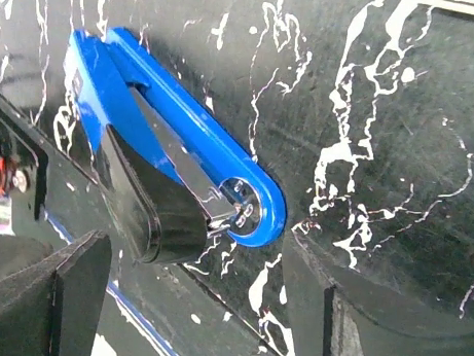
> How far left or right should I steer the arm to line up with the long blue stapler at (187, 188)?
0.4cm left
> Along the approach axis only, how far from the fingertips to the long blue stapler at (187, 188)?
approx. 3.9cm
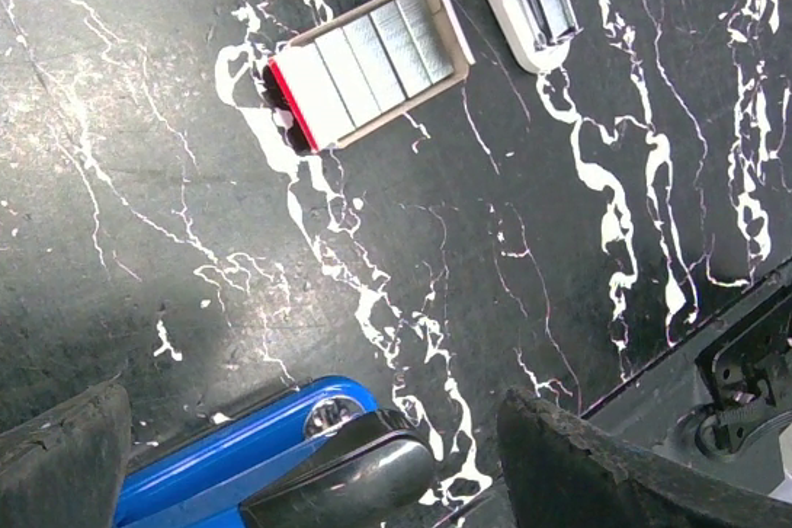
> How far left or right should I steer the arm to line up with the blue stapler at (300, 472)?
0.4cm left
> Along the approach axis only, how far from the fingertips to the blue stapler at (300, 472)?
approx. 0.7cm
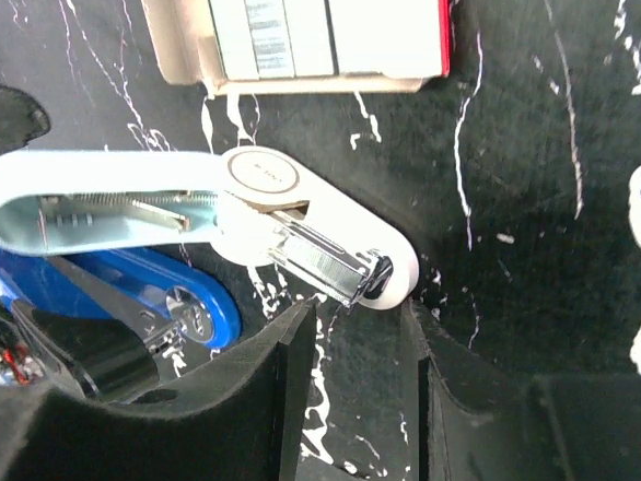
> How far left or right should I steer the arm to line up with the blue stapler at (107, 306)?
10.3cm left
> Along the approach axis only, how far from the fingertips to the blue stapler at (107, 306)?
approx. 2.6cm
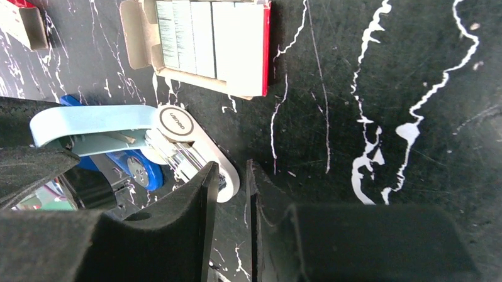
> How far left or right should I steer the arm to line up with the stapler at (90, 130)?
6.2cm left
